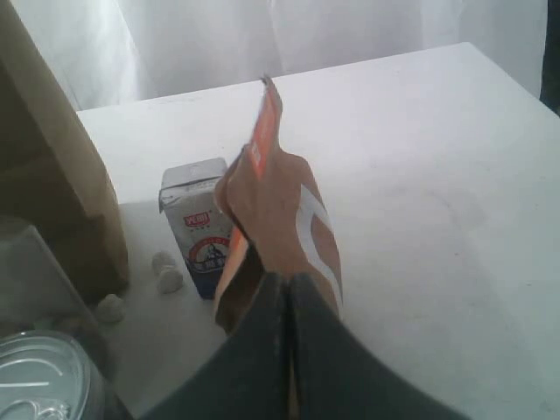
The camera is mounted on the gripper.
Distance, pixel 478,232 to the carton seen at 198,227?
About 22.8 centimetres.
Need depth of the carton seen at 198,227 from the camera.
About 30.4 centimetres.
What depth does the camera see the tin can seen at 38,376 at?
About 17.5 centimetres.
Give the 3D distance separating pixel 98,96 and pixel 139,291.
About 57.3 centimetres.
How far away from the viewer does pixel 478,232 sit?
About 35.9 centimetres.
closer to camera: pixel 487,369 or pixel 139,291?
Pixel 487,369.
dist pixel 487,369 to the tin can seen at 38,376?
About 24.3 centimetres.
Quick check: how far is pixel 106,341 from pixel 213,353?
About 8.8 centimetres.
